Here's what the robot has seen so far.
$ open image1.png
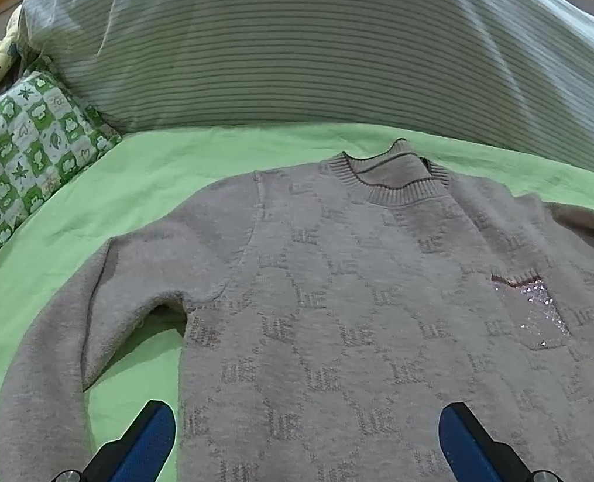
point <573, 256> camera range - 0.33 metres
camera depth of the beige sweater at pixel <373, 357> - 0.25 metres
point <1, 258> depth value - 0.32 metres
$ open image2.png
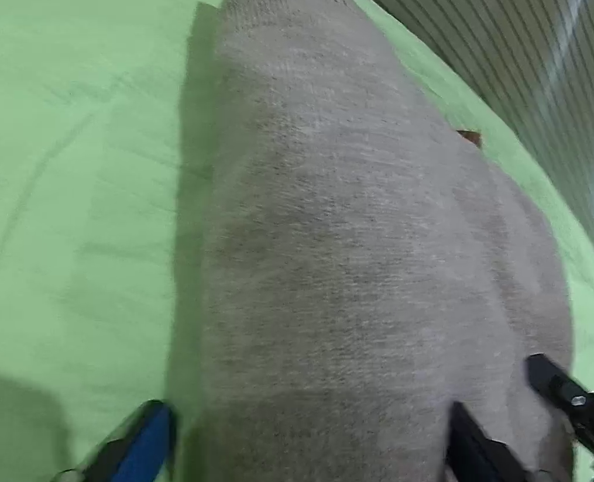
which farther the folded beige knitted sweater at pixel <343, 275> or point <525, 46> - Point <525, 46>
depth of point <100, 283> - 0.09 metres
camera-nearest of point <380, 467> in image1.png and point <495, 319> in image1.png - Point <380, 467> in image1.png
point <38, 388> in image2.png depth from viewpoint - 0.07 metres
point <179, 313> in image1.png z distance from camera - 0.28 metres
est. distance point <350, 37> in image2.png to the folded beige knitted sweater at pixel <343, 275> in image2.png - 0.09 metres
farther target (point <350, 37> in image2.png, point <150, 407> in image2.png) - Point <350, 37> in image2.png
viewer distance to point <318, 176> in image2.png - 0.09 metres
